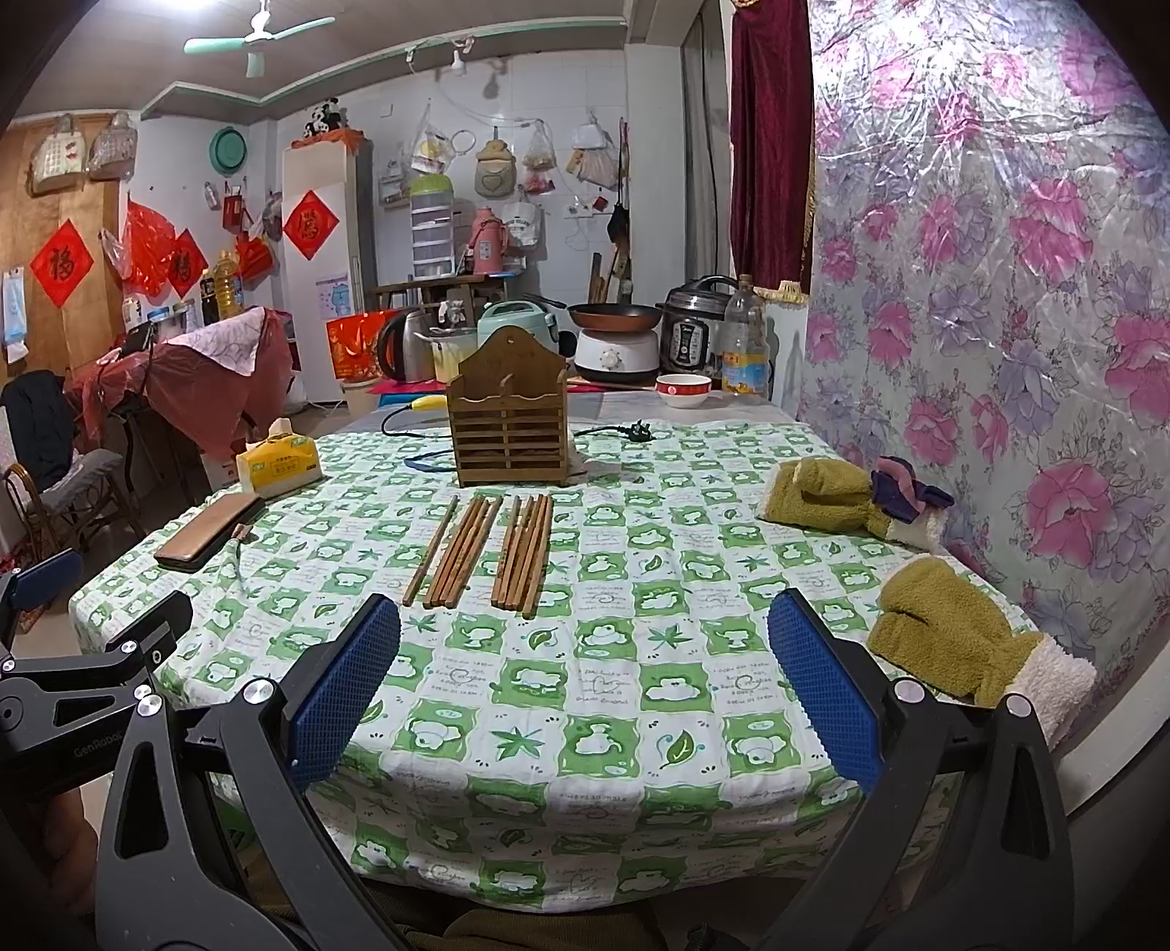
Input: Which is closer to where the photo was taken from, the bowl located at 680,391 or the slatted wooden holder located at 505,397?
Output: The slatted wooden holder, it seems.
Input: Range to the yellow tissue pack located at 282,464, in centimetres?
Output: Around 53.6 centimetres.
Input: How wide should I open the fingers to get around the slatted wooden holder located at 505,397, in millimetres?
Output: It measures about 147 millimetres.
